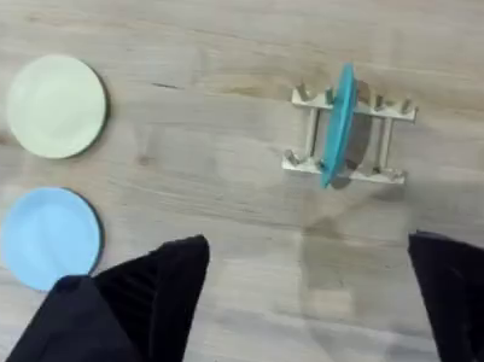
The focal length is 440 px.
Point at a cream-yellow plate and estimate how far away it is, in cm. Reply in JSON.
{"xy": [57, 100], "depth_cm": 49.4}
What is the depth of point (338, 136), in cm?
35.5
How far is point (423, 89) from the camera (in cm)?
45.9
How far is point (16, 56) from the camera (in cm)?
50.0
